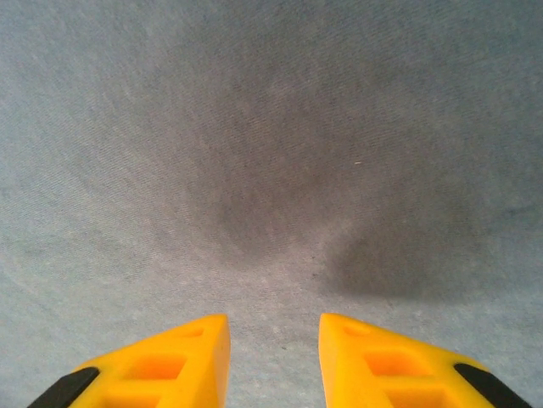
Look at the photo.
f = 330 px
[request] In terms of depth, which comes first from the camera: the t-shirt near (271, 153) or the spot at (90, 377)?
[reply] The spot at (90, 377).
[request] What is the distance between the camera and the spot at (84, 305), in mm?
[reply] Roughly 148 mm.
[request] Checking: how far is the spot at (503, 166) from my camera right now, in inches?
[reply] Roughly 2.8 in.
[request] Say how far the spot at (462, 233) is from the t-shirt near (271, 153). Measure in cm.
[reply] Roughly 5.0 cm.
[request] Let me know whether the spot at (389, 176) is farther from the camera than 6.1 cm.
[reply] Yes.
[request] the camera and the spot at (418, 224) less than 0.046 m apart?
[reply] No.
